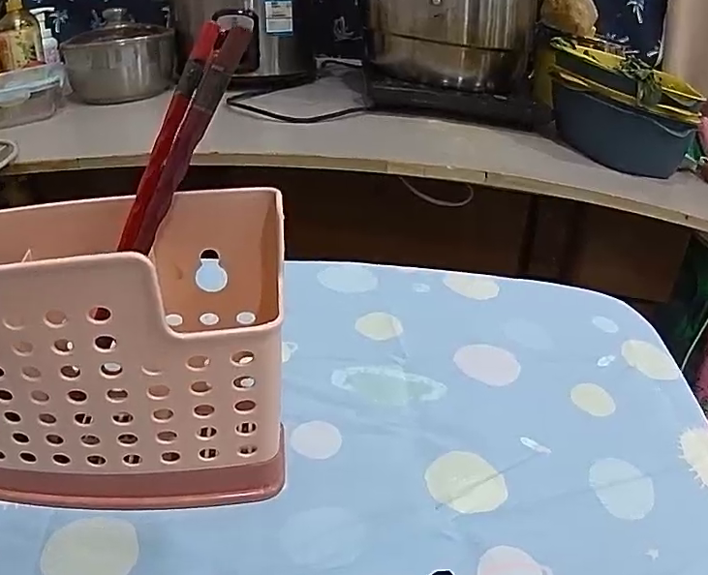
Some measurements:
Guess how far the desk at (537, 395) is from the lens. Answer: Around 38.8 centimeters.
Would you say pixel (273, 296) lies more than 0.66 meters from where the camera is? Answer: No.
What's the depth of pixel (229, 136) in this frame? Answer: 72.0 centimeters, roughly.
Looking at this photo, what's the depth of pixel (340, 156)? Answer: Approximately 67.4 centimeters.
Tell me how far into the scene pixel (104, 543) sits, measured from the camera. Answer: Maybe 25.7 centimeters.
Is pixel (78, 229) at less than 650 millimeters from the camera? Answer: Yes.
